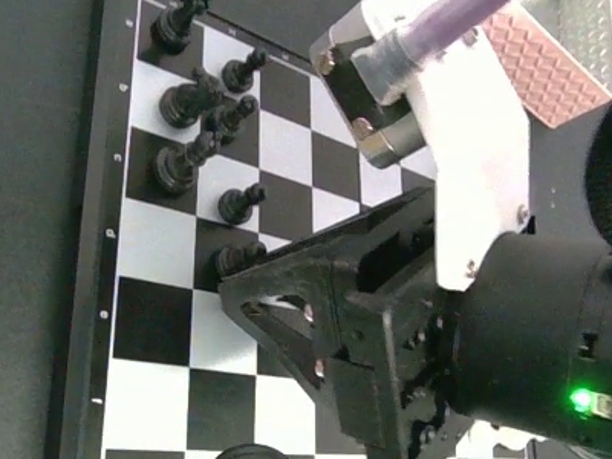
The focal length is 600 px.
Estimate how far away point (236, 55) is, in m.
0.282
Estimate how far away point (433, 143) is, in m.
0.147
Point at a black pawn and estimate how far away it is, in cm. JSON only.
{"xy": [236, 202], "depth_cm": 25.1}
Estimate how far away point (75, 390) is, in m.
0.207
